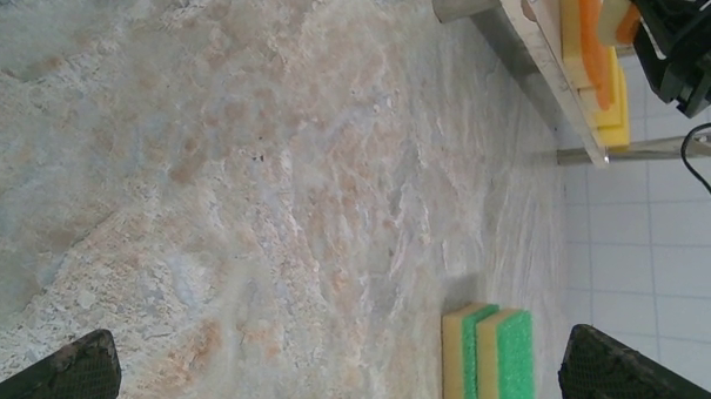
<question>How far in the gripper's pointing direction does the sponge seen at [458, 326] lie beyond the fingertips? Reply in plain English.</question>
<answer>Along where the gripper points, the separation between its tips and the sponge seen at [458, 326] is 17 cm.</answer>
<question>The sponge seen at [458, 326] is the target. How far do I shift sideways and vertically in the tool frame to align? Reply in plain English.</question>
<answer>The alignment correction needed for the sponge seen at [458, 326] in the end effector's frame is 8 cm right and 15 cm down.</answer>
